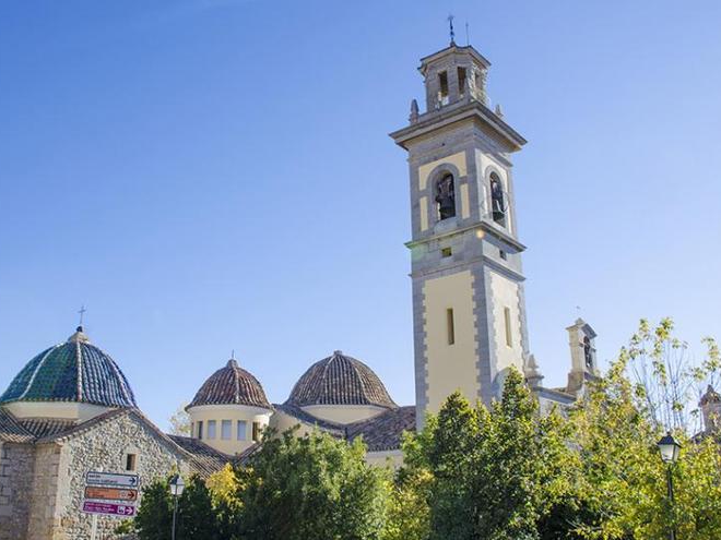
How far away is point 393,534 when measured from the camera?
1753 centimetres

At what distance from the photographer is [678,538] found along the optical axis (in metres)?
12.1

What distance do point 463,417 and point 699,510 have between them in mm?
4576

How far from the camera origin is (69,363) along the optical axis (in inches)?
1223

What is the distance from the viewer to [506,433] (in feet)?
49.3

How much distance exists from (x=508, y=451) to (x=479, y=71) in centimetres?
1811

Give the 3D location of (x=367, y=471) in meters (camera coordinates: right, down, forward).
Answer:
(0.17, 4.83, 18.08)

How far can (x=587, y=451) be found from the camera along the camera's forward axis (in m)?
15.7

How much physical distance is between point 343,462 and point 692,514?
8.15m

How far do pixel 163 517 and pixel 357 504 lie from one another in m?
5.14

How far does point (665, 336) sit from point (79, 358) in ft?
79.7

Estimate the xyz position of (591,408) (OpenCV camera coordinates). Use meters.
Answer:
(4.71, 2.83, 15.66)

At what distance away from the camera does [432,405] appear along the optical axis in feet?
81.8

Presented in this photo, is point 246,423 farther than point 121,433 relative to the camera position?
Yes

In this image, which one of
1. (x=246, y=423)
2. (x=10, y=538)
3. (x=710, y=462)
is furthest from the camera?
(x=246, y=423)

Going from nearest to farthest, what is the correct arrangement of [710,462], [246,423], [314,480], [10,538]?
[710,462], [314,480], [10,538], [246,423]

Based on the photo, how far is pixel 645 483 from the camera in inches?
500

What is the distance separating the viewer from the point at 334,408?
121 feet

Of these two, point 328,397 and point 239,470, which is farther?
point 328,397

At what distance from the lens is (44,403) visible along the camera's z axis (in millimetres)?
29402

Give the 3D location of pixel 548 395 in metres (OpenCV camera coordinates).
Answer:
(6.32, 4.22, 25.72)

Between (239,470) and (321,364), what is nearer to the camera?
(239,470)

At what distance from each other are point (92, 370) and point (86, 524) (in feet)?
23.4
